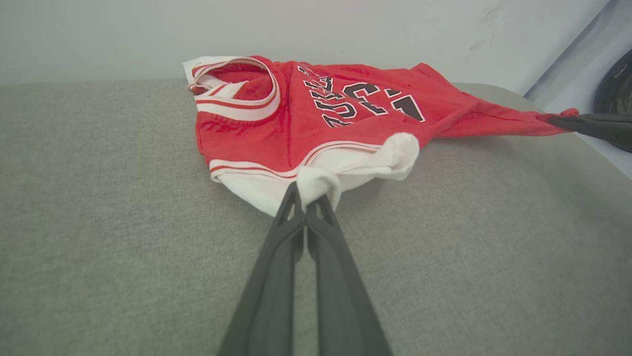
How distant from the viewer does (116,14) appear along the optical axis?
37.8 centimetres

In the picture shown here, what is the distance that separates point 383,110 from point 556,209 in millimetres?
237

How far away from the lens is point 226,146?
0.209 meters

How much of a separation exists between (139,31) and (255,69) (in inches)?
11.19

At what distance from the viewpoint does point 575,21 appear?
0.751 meters

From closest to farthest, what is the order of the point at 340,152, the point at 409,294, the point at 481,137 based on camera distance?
the point at 409,294, the point at 340,152, the point at 481,137

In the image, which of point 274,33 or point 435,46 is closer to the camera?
point 274,33

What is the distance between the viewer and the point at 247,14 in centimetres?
44.1

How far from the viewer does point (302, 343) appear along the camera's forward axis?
0.457 ft

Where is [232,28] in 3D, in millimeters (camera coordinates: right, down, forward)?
(-155, -266, 450)

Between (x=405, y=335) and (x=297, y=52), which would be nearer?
(x=405, y=335)

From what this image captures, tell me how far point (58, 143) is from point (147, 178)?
0.095 meters

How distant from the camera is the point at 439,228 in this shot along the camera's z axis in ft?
0.707

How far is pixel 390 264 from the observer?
0.184 m

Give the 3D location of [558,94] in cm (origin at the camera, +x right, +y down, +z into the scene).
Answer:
(97.2, -29.8, 91.3)

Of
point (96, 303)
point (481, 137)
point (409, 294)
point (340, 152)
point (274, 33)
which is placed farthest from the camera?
point (274, 33)

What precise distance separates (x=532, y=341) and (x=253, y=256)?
0.724 feet

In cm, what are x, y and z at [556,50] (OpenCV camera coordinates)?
(88.4, -43.5, 83.2)

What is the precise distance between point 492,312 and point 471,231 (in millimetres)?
69

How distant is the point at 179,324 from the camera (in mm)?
134

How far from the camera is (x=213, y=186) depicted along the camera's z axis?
0.652ft

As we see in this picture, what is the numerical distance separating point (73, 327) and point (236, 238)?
9.8 centimetres

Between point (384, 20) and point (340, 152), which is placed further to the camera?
point (384, 20)
